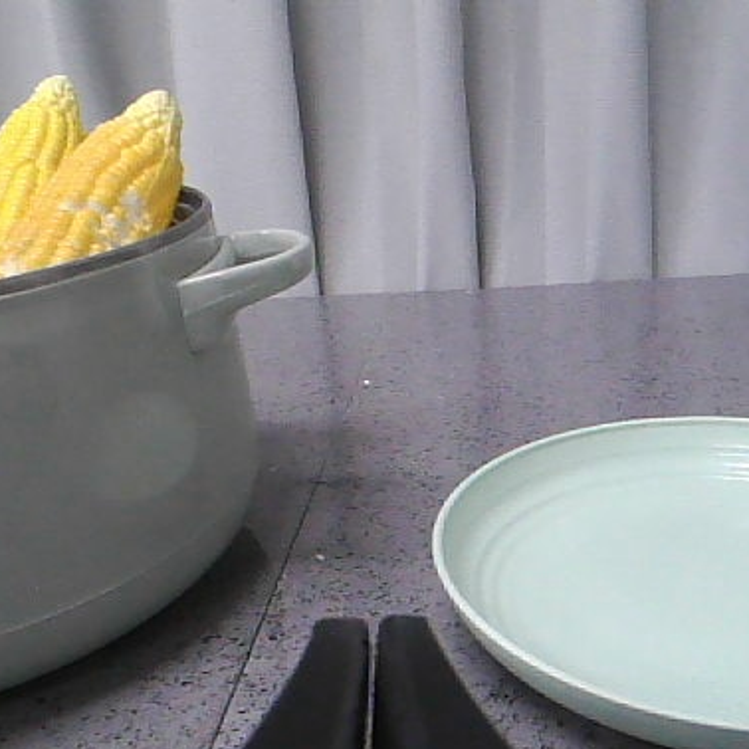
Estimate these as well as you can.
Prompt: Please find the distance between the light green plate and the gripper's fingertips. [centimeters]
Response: Around 24.5 centimetres, I'd say.

